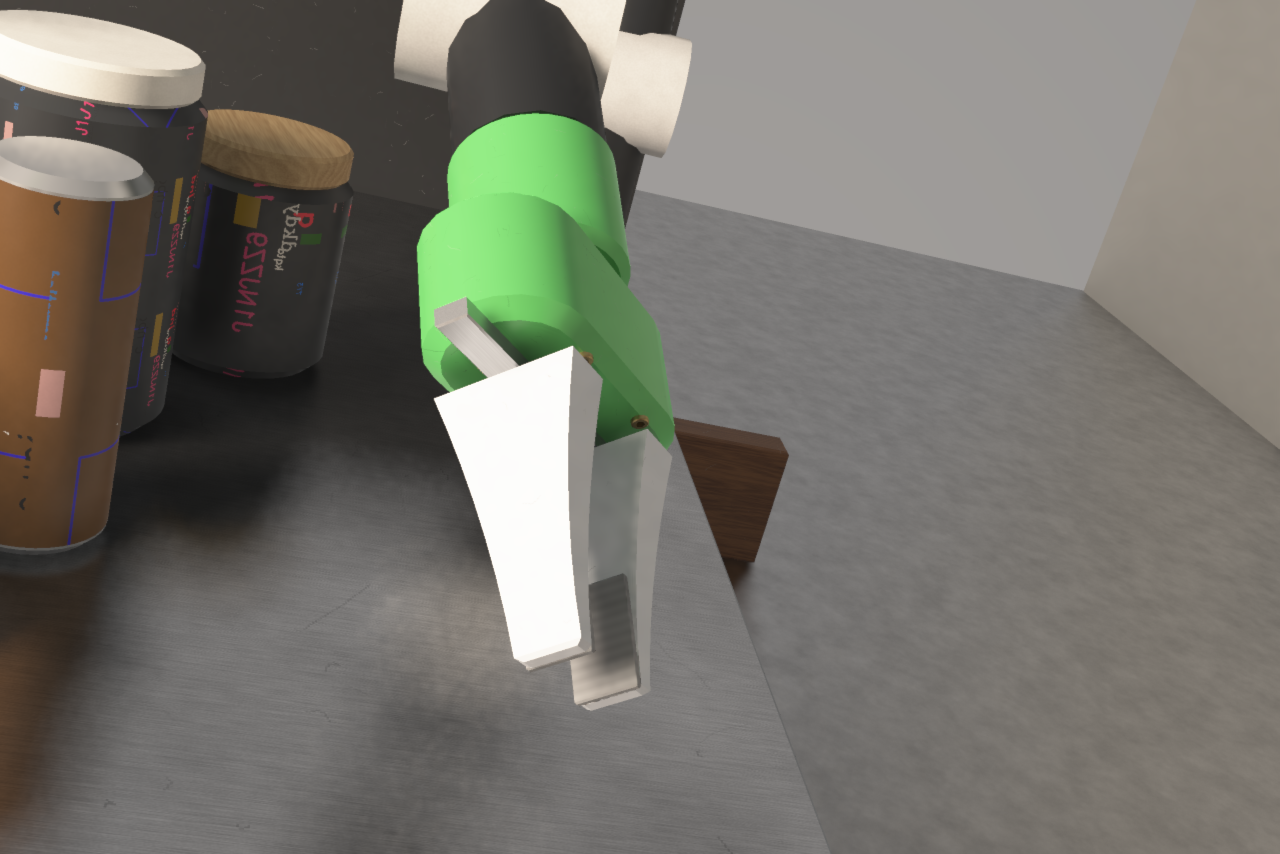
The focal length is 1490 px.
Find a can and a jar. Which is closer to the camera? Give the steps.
Can: pixel (65, 333), depth ≈ 47.6 cm
Jar: pixel (263, 245), depth ≈ 66.1 cm
Comparison: 47.6 < 66.1
Answer: can
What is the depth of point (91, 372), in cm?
48.8
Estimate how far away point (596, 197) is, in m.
0.413
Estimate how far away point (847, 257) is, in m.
5.003
